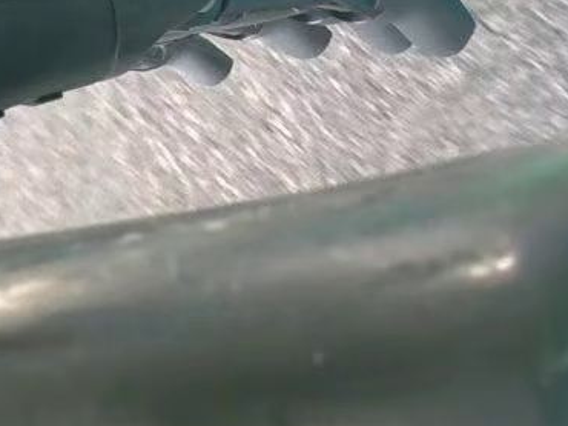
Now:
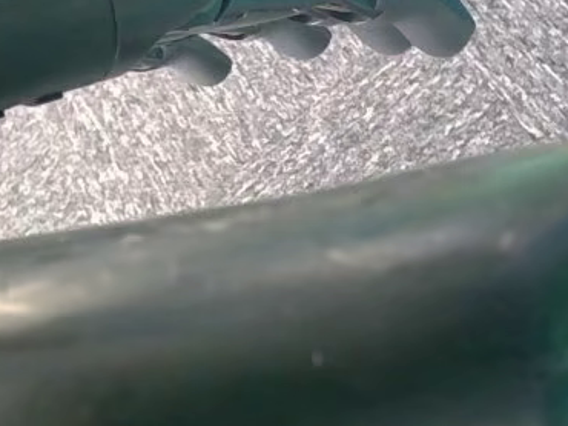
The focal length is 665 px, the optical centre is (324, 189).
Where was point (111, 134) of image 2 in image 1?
[189, 177]
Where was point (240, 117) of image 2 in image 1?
[317, 158]
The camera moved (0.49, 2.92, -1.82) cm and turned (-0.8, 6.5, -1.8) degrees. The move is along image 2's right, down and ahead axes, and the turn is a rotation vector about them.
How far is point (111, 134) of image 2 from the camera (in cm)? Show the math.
Match in image 1: (189, 177)
Lens distortion: small
Corrected for the turn = (189, 177) rotated by (0.8, -6.5, 1.8) degrees = (109, 162)
Parallax in y = 162 - 134 = 28 px
Pixels from centre = 162 - 189 = -27 px
Depth = (focal length * move down - pixels from centre * move ahead) / parallax = (665 * 2.92 - (-27) * (-1.82)) / 28 = (1941.8 - 49.14) / 28 = 1892.66 / 28 = 67.6 cm
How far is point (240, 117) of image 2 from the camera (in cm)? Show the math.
Match in image 1: (317, 158)
Lens distortion: small
Corrected for the turn = (317, 158) rotated by (0.8, -6.5, 1.8) degrees = (242, 147)
Parallax in y = 147 - 117 = 30 px
Pixels from centre = 147 - 189 = -42 px
Depth = (focal length * move down - pixels from centre * move ahead) / parallax = (665 * 2.92 - (-42) * (-1.82)) / 30 = (1941.8 - 76.44) / 30 = 1865.36 / 30 = 62.2 cm
